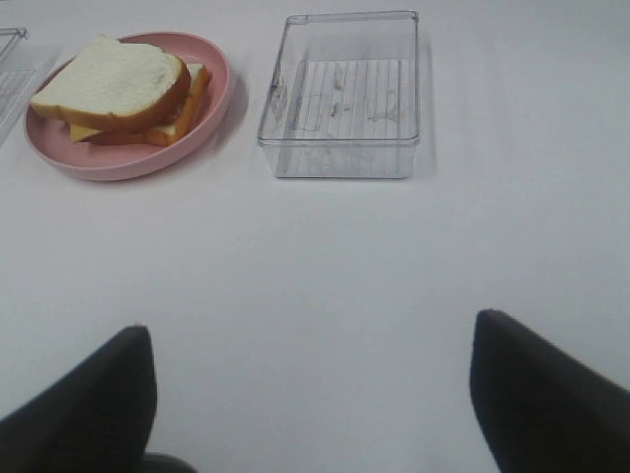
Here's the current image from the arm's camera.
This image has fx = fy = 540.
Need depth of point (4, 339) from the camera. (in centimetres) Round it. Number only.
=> 40
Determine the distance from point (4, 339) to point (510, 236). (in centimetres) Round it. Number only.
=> 38
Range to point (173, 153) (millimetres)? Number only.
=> 481
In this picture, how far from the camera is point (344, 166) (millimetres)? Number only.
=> 457
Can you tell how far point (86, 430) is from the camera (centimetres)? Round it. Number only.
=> 8
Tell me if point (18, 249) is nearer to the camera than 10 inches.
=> No.
